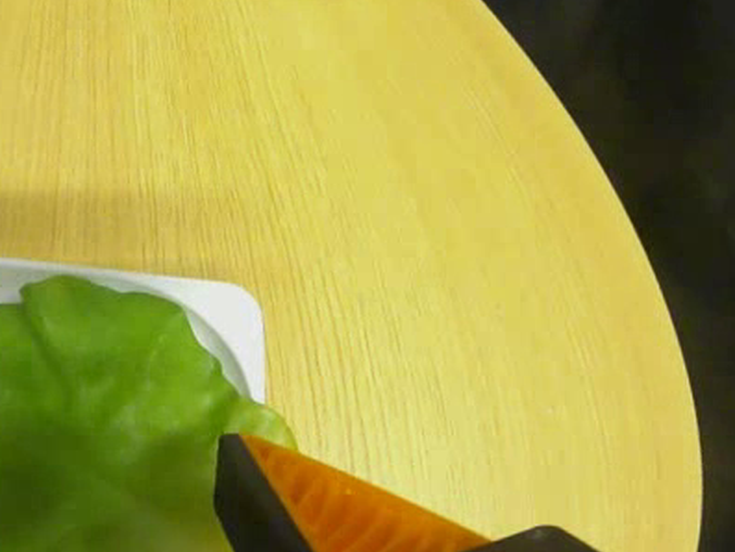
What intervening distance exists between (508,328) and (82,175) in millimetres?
201

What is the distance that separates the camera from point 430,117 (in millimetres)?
330

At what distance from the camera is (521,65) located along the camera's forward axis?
1.318 feet

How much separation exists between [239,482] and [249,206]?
5.89 inches

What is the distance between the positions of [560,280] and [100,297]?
0.222m

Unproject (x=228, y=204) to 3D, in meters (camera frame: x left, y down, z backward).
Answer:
(0.058, -0.034, -0.247)

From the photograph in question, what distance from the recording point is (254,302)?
21.8 centimetres

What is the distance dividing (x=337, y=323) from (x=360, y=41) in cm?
21.3

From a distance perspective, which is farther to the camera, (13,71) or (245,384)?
(13,71)

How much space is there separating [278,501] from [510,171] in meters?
0.256

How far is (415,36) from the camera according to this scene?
0.375 metres

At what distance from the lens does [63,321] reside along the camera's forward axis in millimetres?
158

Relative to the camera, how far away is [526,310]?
0.279 meters

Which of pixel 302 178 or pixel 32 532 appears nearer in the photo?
pixel 32 532

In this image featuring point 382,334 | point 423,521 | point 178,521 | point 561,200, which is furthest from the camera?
point 561,200

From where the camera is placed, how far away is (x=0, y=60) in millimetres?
246

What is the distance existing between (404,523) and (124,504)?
76 mm

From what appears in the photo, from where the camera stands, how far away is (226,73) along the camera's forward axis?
0.964 ft

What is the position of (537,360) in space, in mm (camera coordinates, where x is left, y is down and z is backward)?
(-80, 43, -265)

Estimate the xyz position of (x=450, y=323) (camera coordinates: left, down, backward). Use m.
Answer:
(-0.037, 0.023, -0.258)

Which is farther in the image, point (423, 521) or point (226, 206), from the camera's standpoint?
point (226, 206)

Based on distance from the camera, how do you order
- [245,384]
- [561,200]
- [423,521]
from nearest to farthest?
[423,521]
[245,384]
[561,200]

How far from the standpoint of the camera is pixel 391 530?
11.3cm
